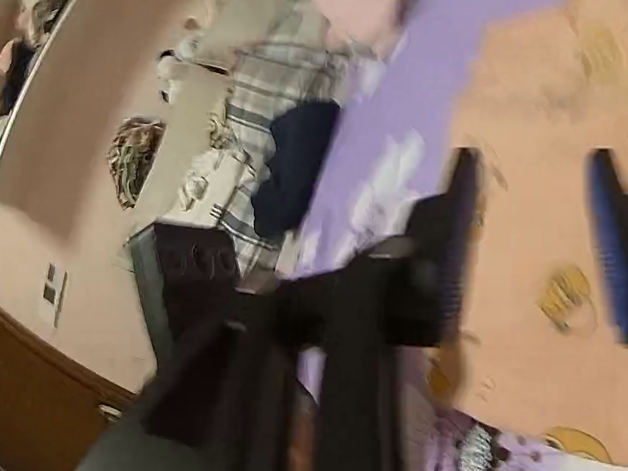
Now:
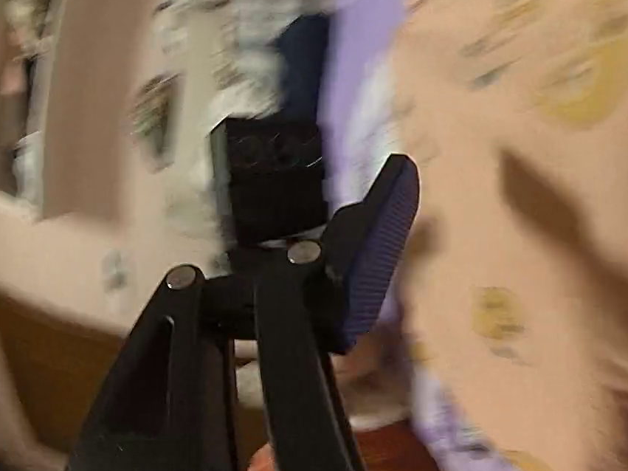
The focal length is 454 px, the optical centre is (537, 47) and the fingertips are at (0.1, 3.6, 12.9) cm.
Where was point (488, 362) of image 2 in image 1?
[541, 342]
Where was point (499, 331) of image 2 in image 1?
[562, 306]
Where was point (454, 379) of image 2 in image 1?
[491, 375]
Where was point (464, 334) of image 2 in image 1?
[514, 325]
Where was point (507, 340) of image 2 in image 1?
[567, 315]
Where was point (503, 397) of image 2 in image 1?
[550, 372]
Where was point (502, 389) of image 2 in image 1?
[550, 363]
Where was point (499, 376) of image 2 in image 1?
[548, 351]
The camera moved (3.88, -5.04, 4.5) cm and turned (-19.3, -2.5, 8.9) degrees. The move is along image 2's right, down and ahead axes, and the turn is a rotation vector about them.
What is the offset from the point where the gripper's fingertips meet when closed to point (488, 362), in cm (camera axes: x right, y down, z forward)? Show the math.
Same point in image 1: (541, 342)
Lens distortion: too large to triangulate
Estimated depth ≈ 12.3 cm
Right of the camera ≈ -1.6 cm
Down from the camera ≈ 10.4 cm
From the fingertips = (right, down, depth) - fingertips = (-1.6, 10.4, 12.3) - (0.1, 3.6, 12.9) = (-1.7, 6.8, -0.6) cm
Would closing now pinch that exact spot? no
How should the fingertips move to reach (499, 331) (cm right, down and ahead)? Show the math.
Same point in image 1: (562, 306)
Lens distortion: noticeable, but triangulation still works here
With the camera's turn undone = (562, 306) rotated by (19.3, 2.5, -8.9) degrees = (602, 124)
Parallax in y = 124 - 331 = -207 px
Pixels from centre = 124 - 47 = 77 px
Depth = (focal length * move down - pixels from centre * move ahead) / parallax = (454 * (-5.04) - 77 * 4.5) / (-207) = (-2288.16 - 346.5) / (-207) = -2634.66 / (-207) = 12.7 cm
Right of the camera ≈ -1.2 cm
Down from the camera ≈ 9.2 cm
From the fingertips = (right, down, depth) - fingertips = (-1.2, 9.2, 12.7) - (0.1, 3.6, 12.9) = (-1.3, 5.6, -0.2) cm
Would closing now pinch that exact spot? no
